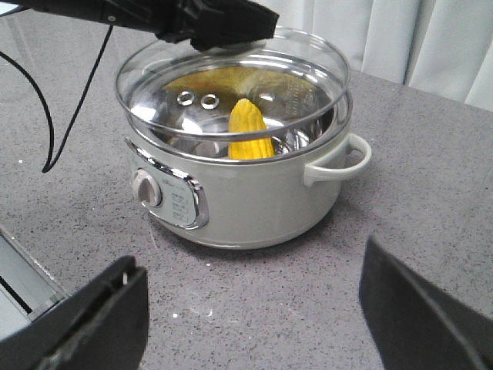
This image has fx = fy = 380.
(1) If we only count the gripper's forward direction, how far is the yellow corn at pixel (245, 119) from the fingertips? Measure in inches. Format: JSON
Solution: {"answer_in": 12.4}
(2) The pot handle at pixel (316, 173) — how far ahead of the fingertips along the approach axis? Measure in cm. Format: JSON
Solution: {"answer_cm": 21.9}
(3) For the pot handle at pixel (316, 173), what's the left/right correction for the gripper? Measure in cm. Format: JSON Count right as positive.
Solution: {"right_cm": 5.9}
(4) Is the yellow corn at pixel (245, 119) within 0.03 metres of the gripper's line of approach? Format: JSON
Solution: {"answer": true}
